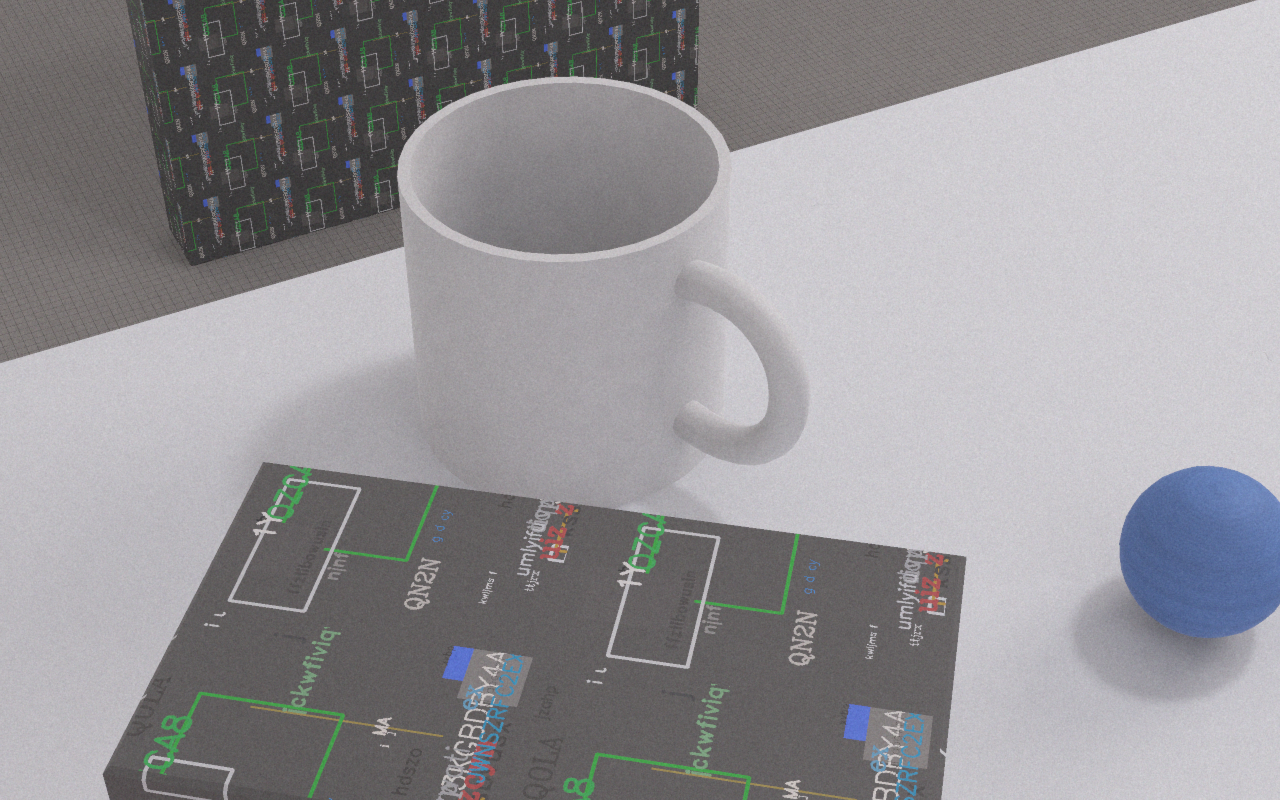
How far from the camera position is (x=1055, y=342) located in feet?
1.815

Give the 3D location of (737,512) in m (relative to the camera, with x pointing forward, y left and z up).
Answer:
(0.501, -0.025, -0.028)

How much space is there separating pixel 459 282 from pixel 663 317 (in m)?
0.049

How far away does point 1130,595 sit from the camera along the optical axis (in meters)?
0.478

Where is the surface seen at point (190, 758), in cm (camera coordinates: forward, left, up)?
(24.1, 5.5, -4.3)

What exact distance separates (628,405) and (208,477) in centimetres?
11.4

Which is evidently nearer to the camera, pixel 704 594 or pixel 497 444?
pixel 704 594

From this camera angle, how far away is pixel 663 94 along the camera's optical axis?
0.507 m

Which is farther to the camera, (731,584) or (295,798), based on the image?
(731,584)

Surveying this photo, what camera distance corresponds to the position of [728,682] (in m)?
0.250

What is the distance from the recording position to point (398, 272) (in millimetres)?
579

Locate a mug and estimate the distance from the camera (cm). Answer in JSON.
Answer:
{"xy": [583, 330], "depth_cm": 46.5}

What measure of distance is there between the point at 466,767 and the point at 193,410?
0.311 meters

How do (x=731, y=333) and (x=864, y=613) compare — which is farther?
(x=731, y=333)

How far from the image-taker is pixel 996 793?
1.420 ft

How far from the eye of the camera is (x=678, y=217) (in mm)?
523

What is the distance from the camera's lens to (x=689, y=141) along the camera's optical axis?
1.654 feet

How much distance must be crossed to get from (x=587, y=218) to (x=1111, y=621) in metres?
0.176
